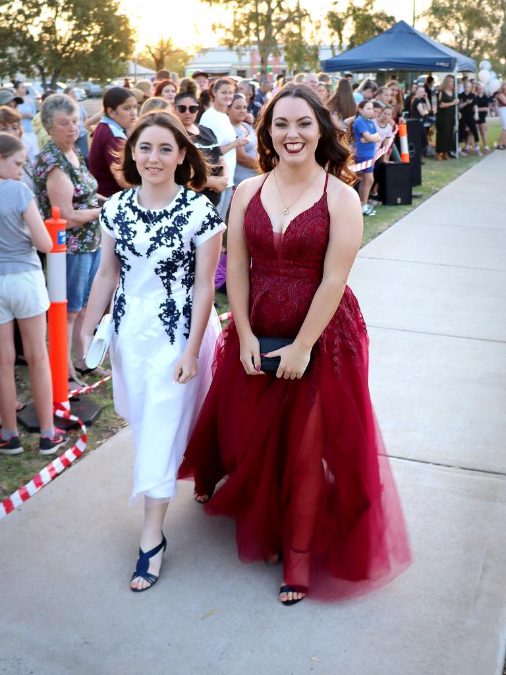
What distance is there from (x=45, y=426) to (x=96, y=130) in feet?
8.31

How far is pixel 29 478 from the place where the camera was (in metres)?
4.14

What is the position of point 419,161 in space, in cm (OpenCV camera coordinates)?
(310, -329, 1434)

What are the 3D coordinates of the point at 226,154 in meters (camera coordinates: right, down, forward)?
(-0.26, -1.78, 7.50)

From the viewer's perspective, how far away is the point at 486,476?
410 cm

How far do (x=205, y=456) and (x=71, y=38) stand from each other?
134 ft

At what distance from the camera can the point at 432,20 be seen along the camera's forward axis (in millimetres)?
72688

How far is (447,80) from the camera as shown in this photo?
18547 mm

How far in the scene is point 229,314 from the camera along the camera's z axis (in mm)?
6379

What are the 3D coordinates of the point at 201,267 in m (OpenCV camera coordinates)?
(-0.22, -0.29, 3.26)

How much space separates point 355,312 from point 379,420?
1608 mm

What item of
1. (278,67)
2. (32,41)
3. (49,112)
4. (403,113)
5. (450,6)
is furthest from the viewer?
(450,6)

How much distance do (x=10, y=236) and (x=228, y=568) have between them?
2.04 metres

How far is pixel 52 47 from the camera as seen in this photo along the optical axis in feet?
130

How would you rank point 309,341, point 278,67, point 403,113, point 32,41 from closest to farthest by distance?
point 309,341 → point 403,113 → point 32,41 → point 278,67

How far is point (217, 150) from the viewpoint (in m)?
6.71

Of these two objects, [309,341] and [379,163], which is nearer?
[309,341]

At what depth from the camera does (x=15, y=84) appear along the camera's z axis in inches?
597

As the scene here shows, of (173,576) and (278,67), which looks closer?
(173,576)

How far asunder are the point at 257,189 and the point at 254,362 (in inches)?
28.6

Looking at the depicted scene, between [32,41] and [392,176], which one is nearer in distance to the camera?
[392,176]

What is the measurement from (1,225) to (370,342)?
3.16 metres

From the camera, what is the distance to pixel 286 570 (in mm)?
3141
